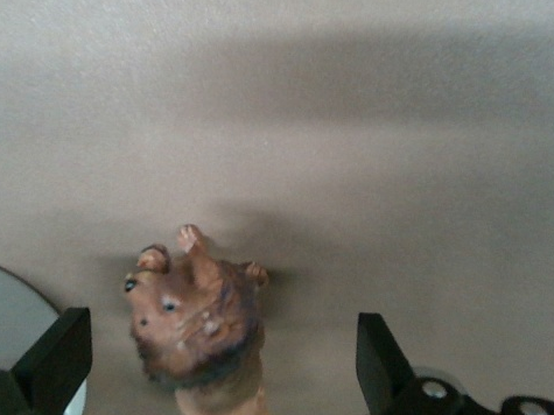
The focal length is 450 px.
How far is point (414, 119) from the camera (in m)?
0.162
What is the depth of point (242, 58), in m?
0.160
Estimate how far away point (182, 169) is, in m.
0.171
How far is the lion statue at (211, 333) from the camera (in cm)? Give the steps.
Real span ≈ 3.5 cm
Edges: (131, 335), (265, 332)
Span in pixels = √((265 − 131)² + (335 − 332)²) = 134 px
Depth = focal length × real span ÷ span in pixels = 450 × 3.5 ÷ 134 = 11.8 cm
